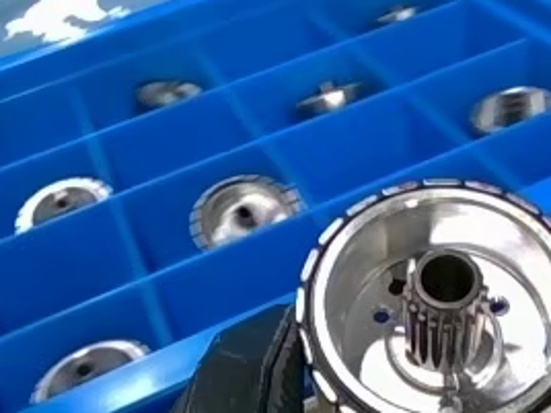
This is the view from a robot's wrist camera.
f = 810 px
please estimate depth for pixel x=521, y=286
Round it. Don't use digits.
=> ten centimetres
Depth of pixel x=416, y=105 from the viewer? Round it. Don't use digits.
=> twenty-eight centimetres
How much distance lies between pixel x=492, y=124 and pixel x=416, y=105, point to point? Round it. Don't use digits.
=> three centimetres
As seen in the photo, which lies farther from the camera: pixel x=414, y=346 or pixel x=83, y=270?
=> pixel x=83, y=270
how far is pixel x=414, y=346 from pixel x=83, y=270 in real life
Round it. Don't use digits.
=> twenty centimetres
